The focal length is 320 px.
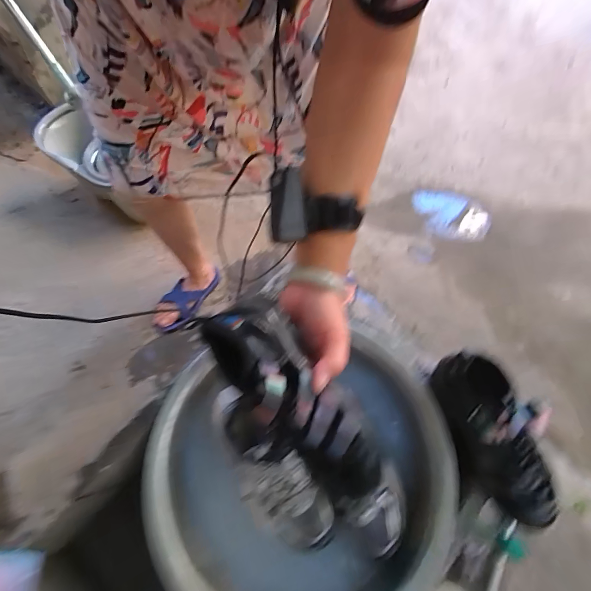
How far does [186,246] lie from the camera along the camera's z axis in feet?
2.724

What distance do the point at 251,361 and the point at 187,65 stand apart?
430mm

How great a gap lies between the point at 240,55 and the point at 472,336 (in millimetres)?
969

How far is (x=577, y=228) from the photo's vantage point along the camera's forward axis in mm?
1277

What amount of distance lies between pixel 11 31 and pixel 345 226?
63.06 inches

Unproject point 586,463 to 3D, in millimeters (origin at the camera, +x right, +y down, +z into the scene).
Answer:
(787, 456, 869)

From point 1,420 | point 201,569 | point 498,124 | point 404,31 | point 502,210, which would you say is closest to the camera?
point 404,31

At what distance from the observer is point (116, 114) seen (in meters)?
0.497

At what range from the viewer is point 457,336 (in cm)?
101.7

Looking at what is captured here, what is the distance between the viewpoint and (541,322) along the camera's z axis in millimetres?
1024

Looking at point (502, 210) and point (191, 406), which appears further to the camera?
point (502, 210)

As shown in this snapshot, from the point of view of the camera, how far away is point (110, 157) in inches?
21.46

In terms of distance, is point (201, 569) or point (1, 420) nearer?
point (201, 569)

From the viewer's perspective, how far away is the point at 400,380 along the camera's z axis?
489mm

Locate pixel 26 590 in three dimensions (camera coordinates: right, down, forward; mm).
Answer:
(-298, 327, 354)

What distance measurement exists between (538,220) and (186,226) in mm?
1383

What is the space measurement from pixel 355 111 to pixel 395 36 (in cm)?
6.0

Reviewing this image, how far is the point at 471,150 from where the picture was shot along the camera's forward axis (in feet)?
4.770

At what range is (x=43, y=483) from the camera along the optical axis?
0.787 m

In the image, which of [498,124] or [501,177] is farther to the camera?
[498,124]

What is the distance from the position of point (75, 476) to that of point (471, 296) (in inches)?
50.53

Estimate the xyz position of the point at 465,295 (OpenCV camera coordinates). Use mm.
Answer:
(581, -1, 1096)

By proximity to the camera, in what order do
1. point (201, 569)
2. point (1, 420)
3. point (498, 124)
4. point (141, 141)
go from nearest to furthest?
point (201, 569), point (141, 141), point (1, 420), point (498, 124)
